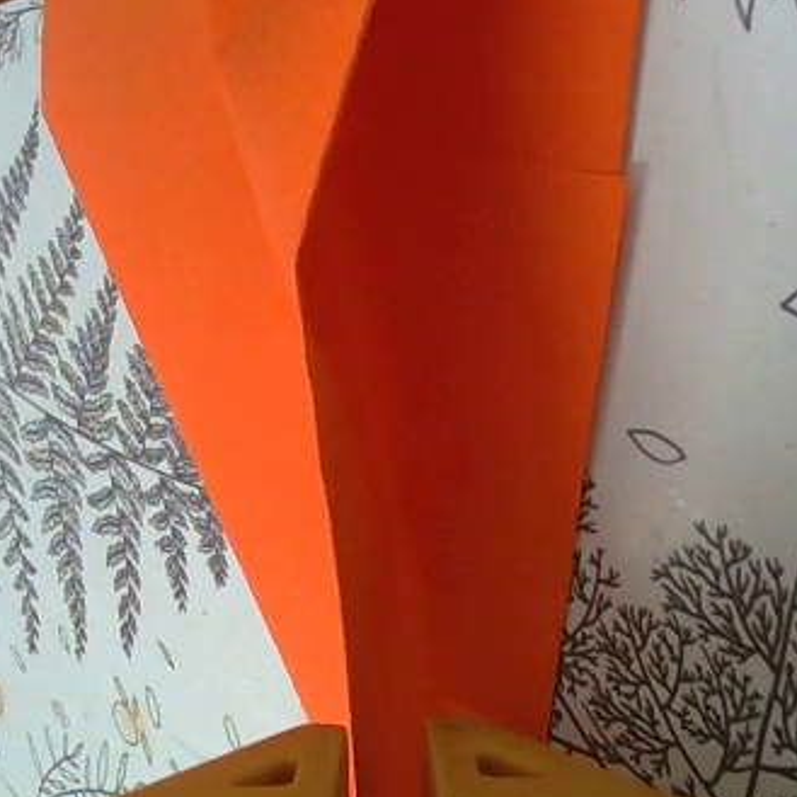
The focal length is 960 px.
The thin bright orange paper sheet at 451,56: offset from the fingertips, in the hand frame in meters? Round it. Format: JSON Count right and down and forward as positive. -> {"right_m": 0.01, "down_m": -0.06, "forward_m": 0.03}
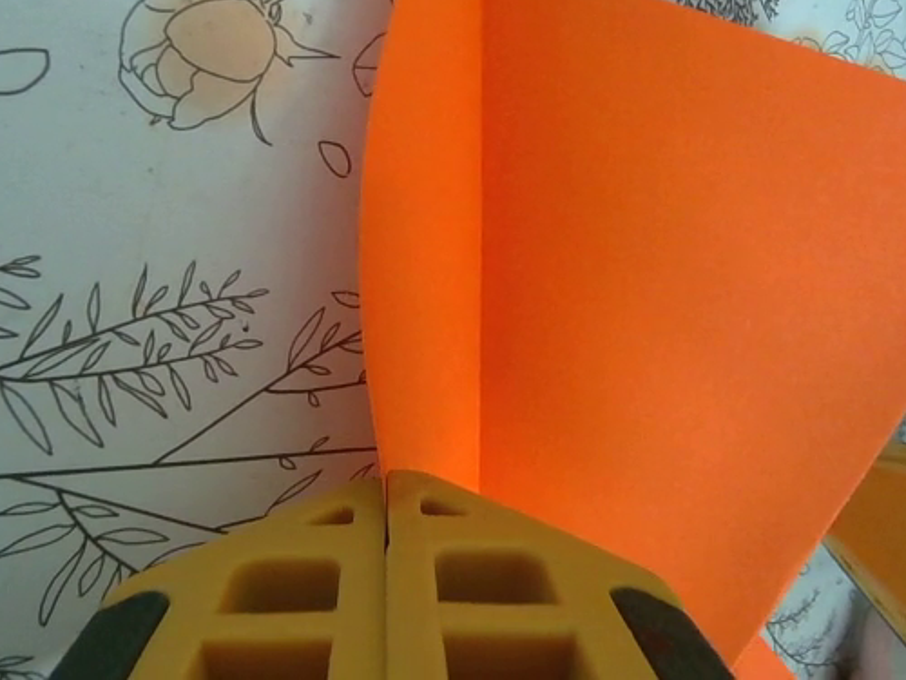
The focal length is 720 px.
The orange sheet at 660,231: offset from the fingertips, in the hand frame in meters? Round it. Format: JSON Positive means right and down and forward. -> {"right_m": 0.04, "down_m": -0.03, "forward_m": 0.02}
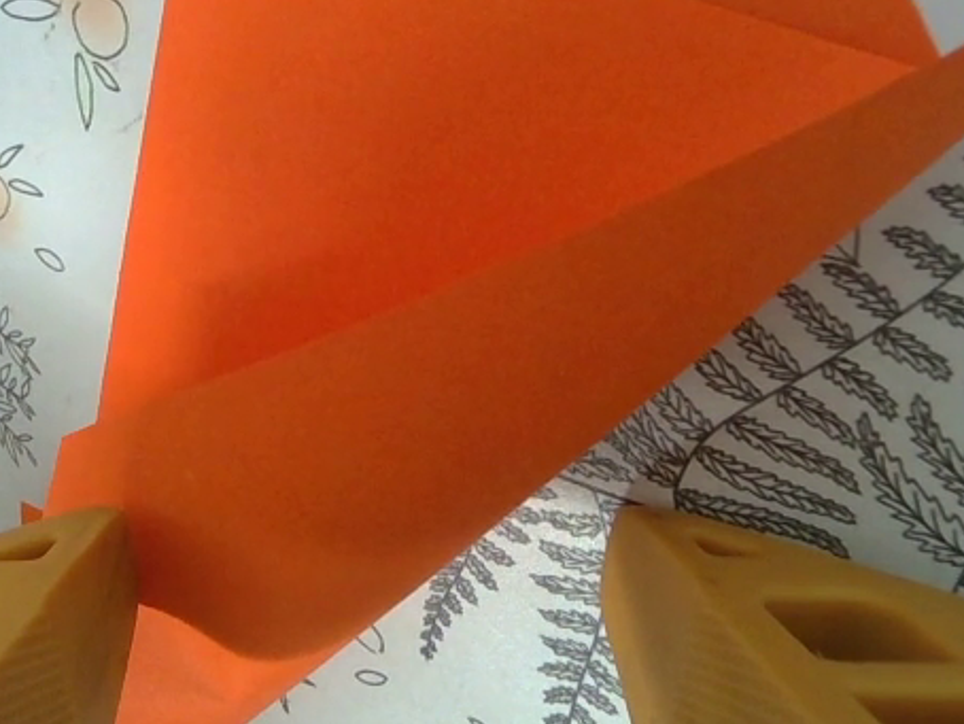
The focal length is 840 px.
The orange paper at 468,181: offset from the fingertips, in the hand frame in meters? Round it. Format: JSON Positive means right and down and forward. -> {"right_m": 0.01, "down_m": -0.04, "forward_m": 0.01}
